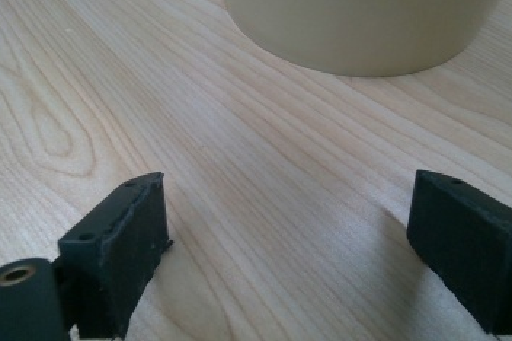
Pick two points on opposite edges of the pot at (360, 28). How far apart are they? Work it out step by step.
Physical size ≈ 10.0 cm
Edge pixels: (245, 34), (476, 34)
Size in pixels = 476 - 245 = 231 px
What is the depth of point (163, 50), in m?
0.14
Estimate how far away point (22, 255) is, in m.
0.10
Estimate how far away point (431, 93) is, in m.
0.13
